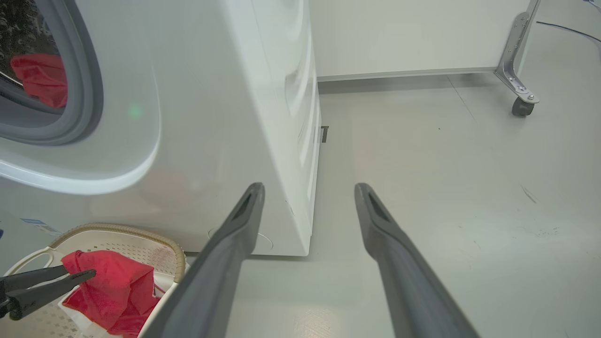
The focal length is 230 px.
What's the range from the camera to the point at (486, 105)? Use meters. 0.687 m.
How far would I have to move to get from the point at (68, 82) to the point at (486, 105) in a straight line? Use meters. 0.943 m.
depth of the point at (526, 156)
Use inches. 20.8 in.
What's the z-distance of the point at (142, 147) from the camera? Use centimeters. 27.1 cm.
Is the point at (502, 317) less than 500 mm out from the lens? Yes.
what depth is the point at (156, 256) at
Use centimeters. 39.5 cm.
